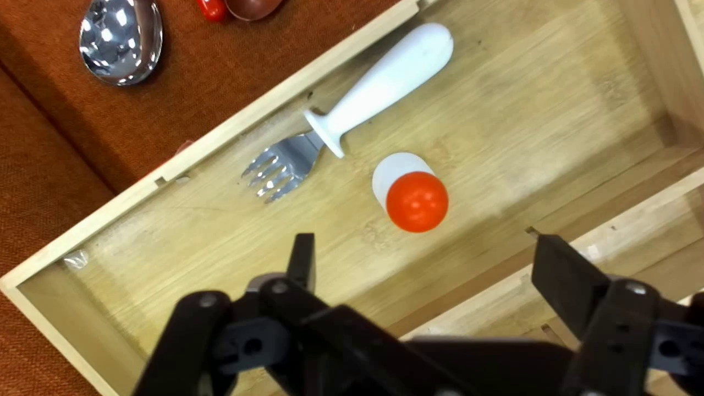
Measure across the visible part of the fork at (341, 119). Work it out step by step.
True size: about 13.7 cm
Endpoints: (252, 186), (452, 38)
Apparent size = sqrt((452 - 252)^2 + (186 - 38)^2) = 249 px
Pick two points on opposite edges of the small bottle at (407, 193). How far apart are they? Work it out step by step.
True size: about 2.8 cm
Endpoints: (385, 211), (434, 174)
Apparent size = sqrt((434 - 385)^2 + (211 - 174)^2) = 61 px
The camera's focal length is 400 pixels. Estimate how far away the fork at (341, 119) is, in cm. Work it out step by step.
Depth = focal length * true size / apparent size = 400 * 13.7 / 249 = 22.0 cm
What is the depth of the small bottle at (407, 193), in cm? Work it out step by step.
Depth = focal length * true size / apparent size = 400 * 2.8 / 61 = 18.4 cm
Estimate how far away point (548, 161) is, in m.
0.235
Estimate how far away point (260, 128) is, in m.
0.233
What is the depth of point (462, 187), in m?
0.241
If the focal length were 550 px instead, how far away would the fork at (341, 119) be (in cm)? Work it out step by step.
Depth = focal length * true size / apparent size = 550 * 13.7 / 249 = 30.3 cm
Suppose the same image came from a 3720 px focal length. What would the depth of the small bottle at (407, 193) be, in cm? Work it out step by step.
Depth = focal length * true size / apparent size = 3720 * 2.8 / 61 = 170.8 cm
